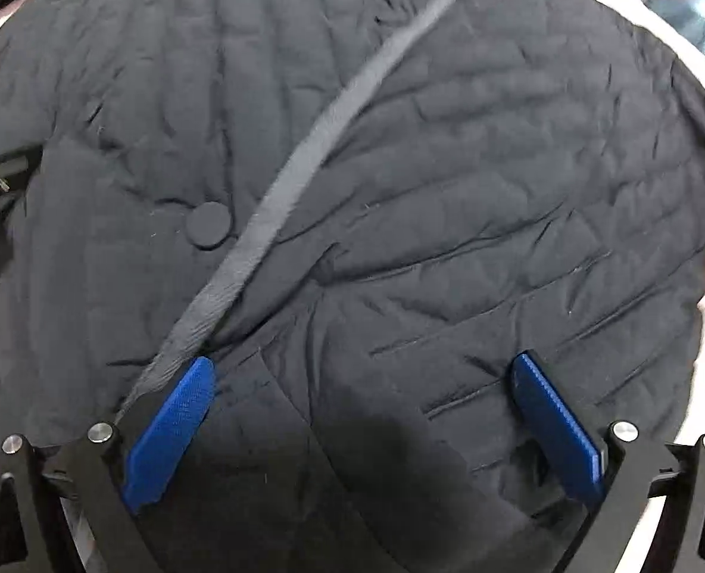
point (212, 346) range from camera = 9.9 centimetres.
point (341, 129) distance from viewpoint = 11.2 centimetres.
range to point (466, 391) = 9.8 centimetres.
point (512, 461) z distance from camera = 9.2 centimetres.
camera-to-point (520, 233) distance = 10.9 centimetres.
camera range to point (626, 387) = 9.8 centimetres.
